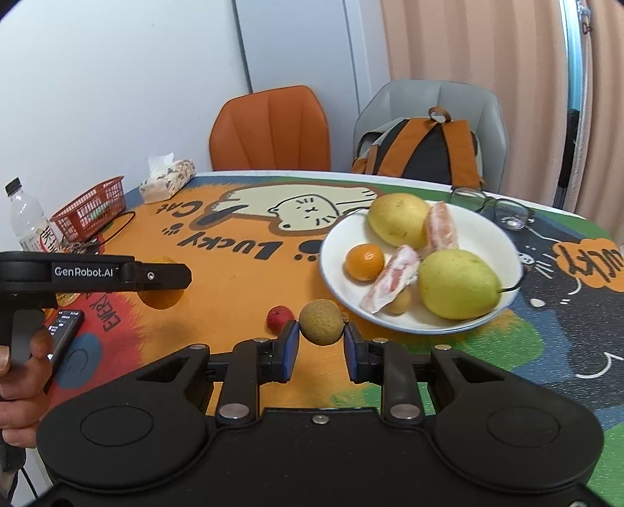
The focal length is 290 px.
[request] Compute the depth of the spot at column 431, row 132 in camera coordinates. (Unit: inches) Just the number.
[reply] 26.8
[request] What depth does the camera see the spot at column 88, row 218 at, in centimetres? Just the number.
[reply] 51.5
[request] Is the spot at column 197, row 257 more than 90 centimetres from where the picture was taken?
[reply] no
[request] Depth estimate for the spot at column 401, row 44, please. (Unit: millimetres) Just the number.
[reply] 1131
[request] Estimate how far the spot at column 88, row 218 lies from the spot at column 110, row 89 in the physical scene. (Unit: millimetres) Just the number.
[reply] 450
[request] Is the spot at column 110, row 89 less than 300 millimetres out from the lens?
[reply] no
